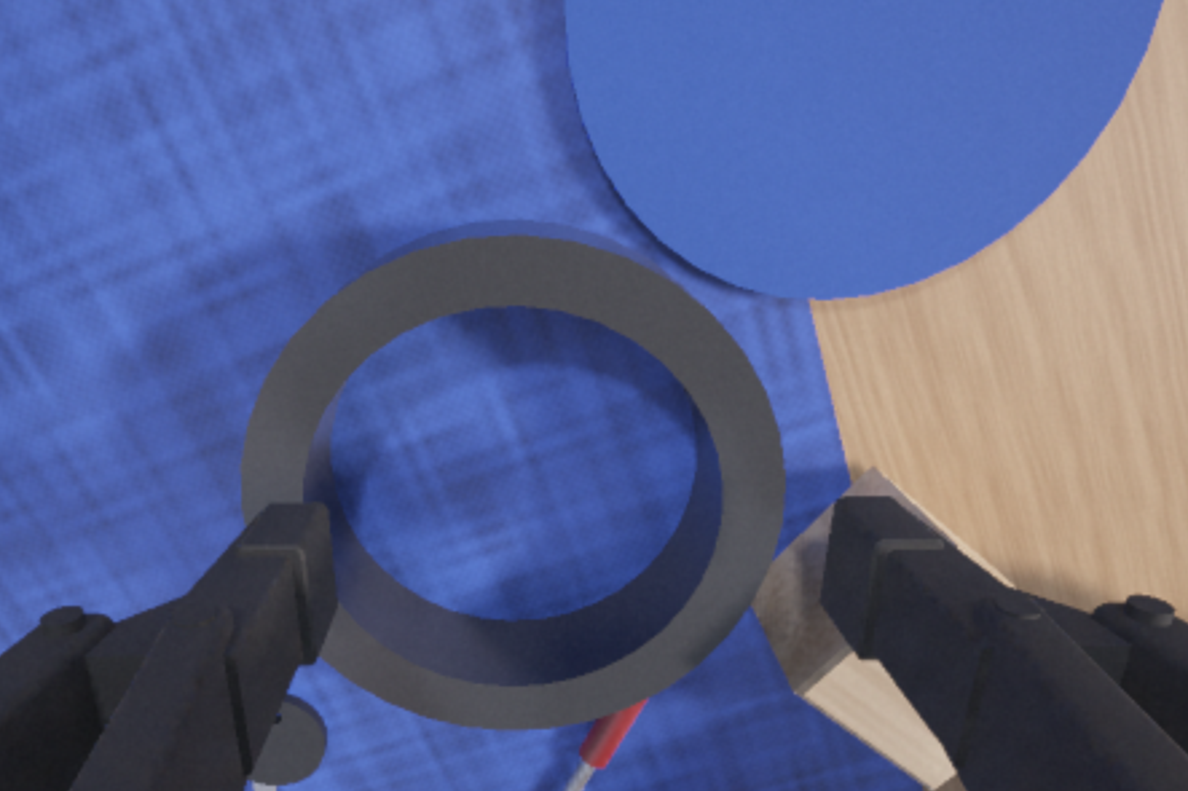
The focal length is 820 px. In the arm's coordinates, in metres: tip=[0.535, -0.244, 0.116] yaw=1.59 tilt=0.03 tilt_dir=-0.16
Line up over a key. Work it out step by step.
Key: pixel (282, 768)
Where the gripper would land: (565, 459)
Error right in the image ≈ -0.068 m
Error up in the image ≈ -0.079 m
Image right, in the arm's axes = (cos(yaw), sin(yaw)) = (cos(1.59), sin(1.59)) = (-0.019, 1.000)
Image up, in the arm's axes = (-sin(yaw), cos(yaw)) = (-1.000, -0.019)
Move = error right · image right + error up · image up = -0.068 · (-0.019, 1.000) + (-0.079) · (-1.000, -0.019) = (0.080, -0.066) m
Goal = tip + move = (0.535, -0.244) + (0.080, -0.066) = (0.615, -0.310) m
Length of the move = √(0.080² + (-0.066)²) = 0.104 m
Lined up to begin with (within 0.02 m)? 0.104 ≥ 0.02, so no
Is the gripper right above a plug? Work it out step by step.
Plug: pixel (596, 752)
Where the gripper would land: (565, 459)
Error right in the image ≈ 0.008 m
Error up in the image ≈ -0.071 m
Image right, in the arm's axes = (cos(yaw), sin(yaw)) = (cos(1.59), sin(1.59)) = (-0.019, 1.000)
Image up, in the arm's axes = (-sin(yaw), cos(yaw)) = (-1.000, -0.019)
Move = error right · image right + error up · image up = 0.008 · (-0.019, 1.000) + (-0.071) · (-1.000, -0.019) = (0.071, 0.009) m
Goal = tip + move = (0.535, -0.244) + (0.071, 0.009) = (0.606, -0.235) m
Length of the move = √(0.071² + 0.009²) = 0.072 m
Lined up (within 0.02 m)? 0.072 ≥ 0.02, so no
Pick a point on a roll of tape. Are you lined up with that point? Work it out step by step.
Roll of tape: pixel (596, 636)
Where the gripper would land: (565, 459)
Error right in the image ≈ 0.006 m
Error up in the image ≈ -0.035 m
Image right, in the arm's axes = (cos(yaw), sin(yaw)) = (cos(1.59), sin(1.59)) = (-0.019, 1.000)
Image up, in the arm's axes = (-sin(yaw), cos(yaw)) = (-1.000, -0.019)
Move = error right · image right + error up · image up = 0.006 · (-0.019, 1.000) + (-0.035) · (-1.000, -0.019) = (0.035, 0.007) m
Goal = tip + move = (0.535, -0.244) + (0.035, 0.007) = (0.570, -0.237) m
Length of the move = √(0.035² + 0.007²) = 0.036 m
Lined up (within 0.02 m)? 0.036 ≥ 0.02, so no
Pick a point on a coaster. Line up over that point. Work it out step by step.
Coaster: pixel (848, 108)
Where the gripper would land: (565, 459)
Error right in the image ≈ 0.047 m
Error up in the image ≈ 0.066 m
Image right, in the arm's axes = (cos(yaw), sin(yaw)) = (cos(1.59), sin(1.59)) = (-0.019, 1.000)
Image up, in the arm's axes = (-sin(yaw), cos(yaw)) = (-1.000, -0.019)
Move = error right · image right + error up · image up = 0.047 · (-0.019, 1.000) + 0.066 · (-1.000, -0.019) = (-0.067, 0.046) m
Goal = tip + move = (0.535, -0.244) + (-0.067, 0.046) = (0.468, -0.198) m
Length of the move = √((-0.067)² + 0.046²) = 0.081 m
Lined up to begin with (within 0.02 m)? 0.081 ≥ 0.02, so no
